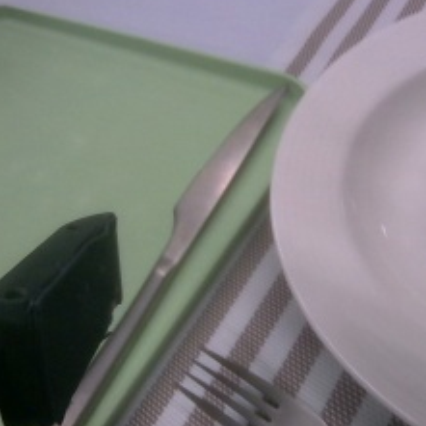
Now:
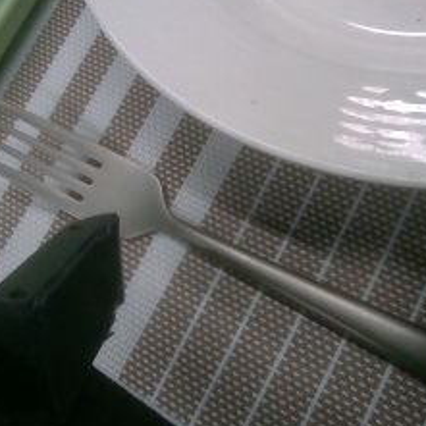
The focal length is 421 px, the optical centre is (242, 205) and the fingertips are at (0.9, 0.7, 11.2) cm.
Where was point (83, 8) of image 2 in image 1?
[267, 252]
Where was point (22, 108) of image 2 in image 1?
[207, 341]
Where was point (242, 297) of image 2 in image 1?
out of view
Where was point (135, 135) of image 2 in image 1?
[304, 380]
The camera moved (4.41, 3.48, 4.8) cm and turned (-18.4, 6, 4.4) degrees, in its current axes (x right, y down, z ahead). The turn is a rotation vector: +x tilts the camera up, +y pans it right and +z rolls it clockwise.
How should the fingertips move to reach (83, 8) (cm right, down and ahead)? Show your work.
In image 1: (267, 252)
Lens distortion: small
With the camera's turn undone = (267, 252) rotated by (18.4, -6, -4.4) degrees = (221, 115)
Disparity in x = 221 - 83 = 138 px
Pixels from centre = 221 - 242 = -21 px
Depth = (focal length · move right - pixels from centre · move ahead) / disparity = (421 · 4.41 - (-21) · 4.8) / 138 = (1856.61 - (-100.8)) / 138 = 1957.41 / 138 = 14.2 cm
Right of the camera = (x - centre x) · depth / focal length = (83 - 242) · 14.2 / 421 = -5.4 cm
Down from the camera = (y - centre y) · depth / focal length = (8 - 205) · 14.2 / 421 = -6.6 cm
From the fingertips = (right, down, depth) - fingertips = (-5.4, -6.6, 14.2) - (0.9, 0.7, 11.2) = (-6.3, -7.3, 3.0) cm
Would closing now pinch that exact spot? no
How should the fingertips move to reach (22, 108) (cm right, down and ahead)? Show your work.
In image 1: (207, 341)
Lens distortion: small
With the camera's turn undone = (207, 341) rotated by (18.4, -6, -4.4) degrees = (170, 206)
Disparity in x = 170 - 22 = 148 px
Pixels from centre = 170 - 242 = -72 px
Depth = (focal length · move right - pixels from centre · move ahead) / disparity = (421 · 4.41 - (-72) · 4.8) / 148 = (1856.61 - (-345.6)) / 148 = 2202.21 / 148 = 14.9 cm
Right of the camera = (x - centre x) · depth / focal length = (22 - 242) · 14.9 / 421 = -7.8 cm
Down from the camera = (y - centre y) · depth / focal length = (108 - 205) · 14.9 / 421 = -3.4 cm
From the fingertips = (right, down, depth) - fingertips = (-7.8, -3.4, 14.9) - (0.9, 0.7, 11.2) = (-8.7, -4.1, 3.7) cm
Would closing now pinch that exact spot? no
